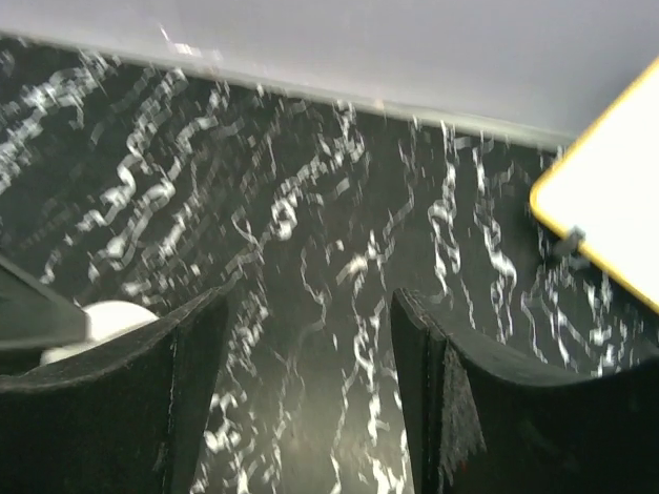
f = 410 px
> Depth-wise, which is further back, the point at [469, 375] or the point at [588, 137]?
The point at [588, 137]
> Check whether the distance from the camera to the point at [394, 148] is below 30 centimeters. Write 1 for yes and 0 for no.
0
> What is the distance between the camera and the point at [99, 85]?
~49.4 centimeters
> Which one is farther, camera-wise: the point at [221, 124] or the point at [91, 284]?
The point at [221, 124]
> camera to the point at [387, 147] distance pls
~46.8 centimeters
> Kindly provide the distance between the point at [91, 284] and the point at [221, 124].
~22.1 centimeters
